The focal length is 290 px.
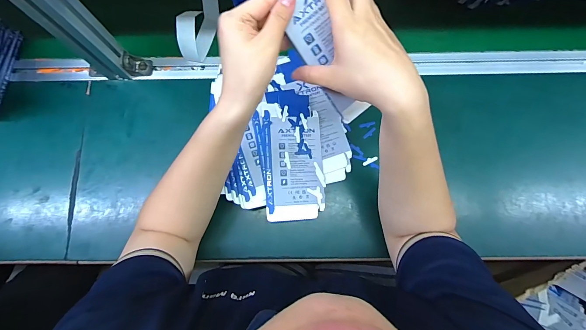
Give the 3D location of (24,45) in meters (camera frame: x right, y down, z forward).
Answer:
(-0.475, -0.211, 0.516)

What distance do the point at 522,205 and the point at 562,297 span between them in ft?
2.182

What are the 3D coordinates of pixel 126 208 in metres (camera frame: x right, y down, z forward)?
(-0.260, 0.068, 0.456)

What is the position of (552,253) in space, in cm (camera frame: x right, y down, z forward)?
(38.3, 13.1, 43.1)

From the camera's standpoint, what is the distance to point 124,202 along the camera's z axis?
1.499ft

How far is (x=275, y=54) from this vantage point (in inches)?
11.50

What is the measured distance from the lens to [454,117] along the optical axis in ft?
1.578

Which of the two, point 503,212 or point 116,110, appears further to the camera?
point 116,110

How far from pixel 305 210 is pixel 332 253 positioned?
7.7 centimetres

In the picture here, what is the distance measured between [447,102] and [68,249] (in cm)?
64.2

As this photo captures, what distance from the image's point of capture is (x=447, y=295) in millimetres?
247

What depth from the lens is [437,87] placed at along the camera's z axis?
1.592ft

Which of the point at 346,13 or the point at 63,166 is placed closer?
the point at 346,13

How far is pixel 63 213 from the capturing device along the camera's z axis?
1.487 ft

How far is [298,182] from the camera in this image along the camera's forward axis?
43.6 centimetres

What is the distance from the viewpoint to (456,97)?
487 millimetres

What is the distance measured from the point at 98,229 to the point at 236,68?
0.351 m

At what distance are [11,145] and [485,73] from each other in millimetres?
805

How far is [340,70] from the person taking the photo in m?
0.285

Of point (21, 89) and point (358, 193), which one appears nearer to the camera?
point (358, 193)

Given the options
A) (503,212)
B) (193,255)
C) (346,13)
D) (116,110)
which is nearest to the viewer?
(346,13)

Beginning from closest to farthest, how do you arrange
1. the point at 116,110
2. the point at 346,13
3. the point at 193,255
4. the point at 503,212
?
the point at 346,13 → the point at 193,255 → the point at 503,212 → the point at 116,110

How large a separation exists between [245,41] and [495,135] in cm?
43.7
